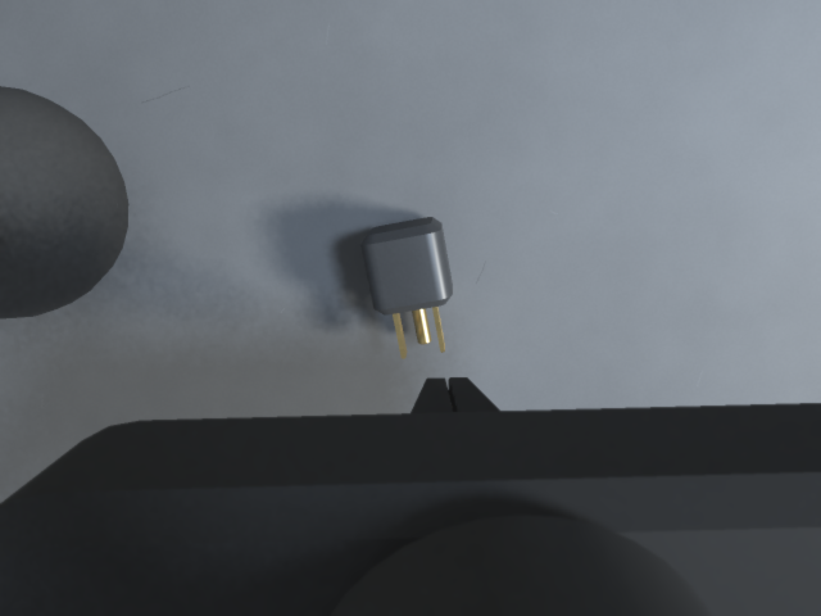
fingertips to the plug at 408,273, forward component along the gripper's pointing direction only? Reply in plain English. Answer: The plug at 408,273 lies ahead of the gripper tips, along the gripper axis, by 2.5 cm.
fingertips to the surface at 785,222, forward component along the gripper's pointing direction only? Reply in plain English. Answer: The surface at 785,222 lies ahead of the gripper tips, along the gripper axis, by 4.2 cm.
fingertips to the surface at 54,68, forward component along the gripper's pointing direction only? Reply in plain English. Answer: The surface at 54,68 lies ahead of the gripper tips, along the gripper axis, by 5.5 cm.
